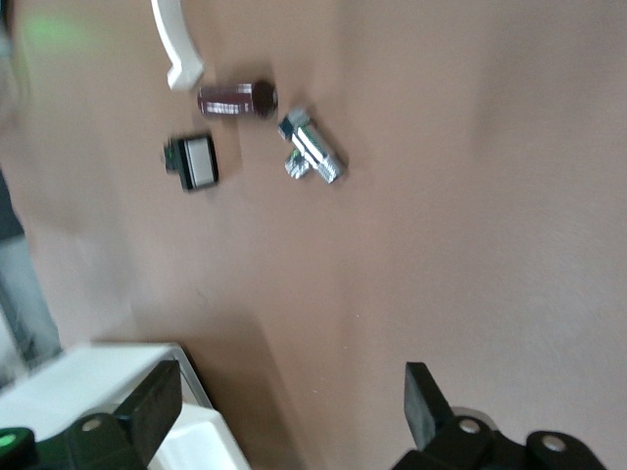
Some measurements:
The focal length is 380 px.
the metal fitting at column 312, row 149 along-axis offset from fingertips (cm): 12
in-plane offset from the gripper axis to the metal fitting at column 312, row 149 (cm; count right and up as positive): [1, 12]
